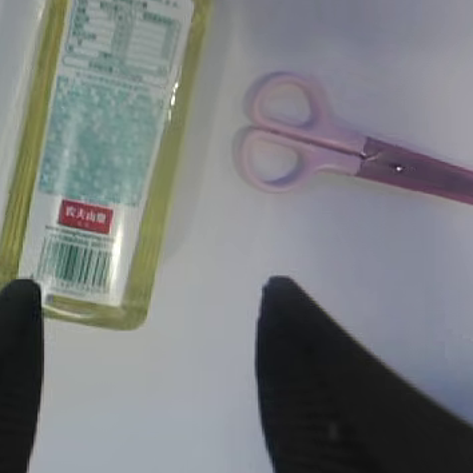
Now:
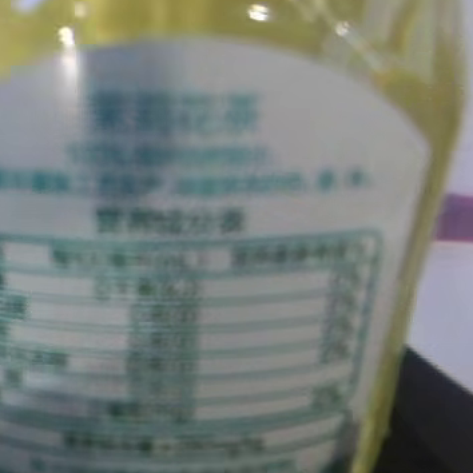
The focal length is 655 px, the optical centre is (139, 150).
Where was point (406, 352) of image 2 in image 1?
on the gripper
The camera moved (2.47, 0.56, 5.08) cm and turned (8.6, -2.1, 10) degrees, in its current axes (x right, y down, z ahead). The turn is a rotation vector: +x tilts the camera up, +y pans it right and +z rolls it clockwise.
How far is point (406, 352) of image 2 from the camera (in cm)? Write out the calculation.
Same point in image 1: it moves with the camera, so can't triangulate
Estimated depth: about 9.1 cm
